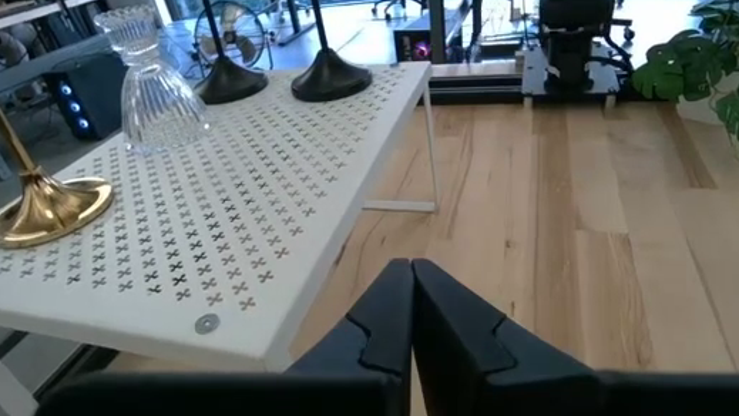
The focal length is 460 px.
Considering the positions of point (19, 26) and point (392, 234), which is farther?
point (19, 26)

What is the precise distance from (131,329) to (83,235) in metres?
0.10

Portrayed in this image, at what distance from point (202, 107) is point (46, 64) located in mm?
3739

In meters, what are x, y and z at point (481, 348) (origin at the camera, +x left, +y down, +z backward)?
(-0.016, 0.020, -0.065)

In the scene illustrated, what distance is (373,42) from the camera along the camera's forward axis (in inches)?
148.83

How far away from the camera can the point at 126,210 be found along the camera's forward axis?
0.27 meters

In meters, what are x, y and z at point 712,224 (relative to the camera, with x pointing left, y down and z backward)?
(-0.315, 0.015, -0.418)

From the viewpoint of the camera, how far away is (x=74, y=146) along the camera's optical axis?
3245 millimetres

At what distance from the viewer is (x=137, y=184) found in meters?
0.30

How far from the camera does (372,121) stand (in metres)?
0.33

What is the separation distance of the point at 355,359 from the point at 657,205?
484 mm

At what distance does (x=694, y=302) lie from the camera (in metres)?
0.35

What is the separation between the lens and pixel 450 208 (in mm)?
502

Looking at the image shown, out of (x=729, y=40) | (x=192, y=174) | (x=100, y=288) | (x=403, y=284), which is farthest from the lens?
(x=729, y=40)

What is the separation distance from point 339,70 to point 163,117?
0.14 metres

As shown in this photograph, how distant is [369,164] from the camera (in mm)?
275

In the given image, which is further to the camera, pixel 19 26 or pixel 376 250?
pixel 19 26

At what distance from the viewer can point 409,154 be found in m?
0.61

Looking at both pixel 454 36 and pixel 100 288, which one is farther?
pixel 454 36

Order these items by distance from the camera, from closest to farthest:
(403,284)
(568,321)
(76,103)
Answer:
(403,284)
(568,321)
(76,103)

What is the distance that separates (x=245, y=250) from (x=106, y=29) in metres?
0.21

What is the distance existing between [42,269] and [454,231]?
345 mm

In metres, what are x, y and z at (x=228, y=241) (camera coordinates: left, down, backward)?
(0.070, 0.017, -0.230)
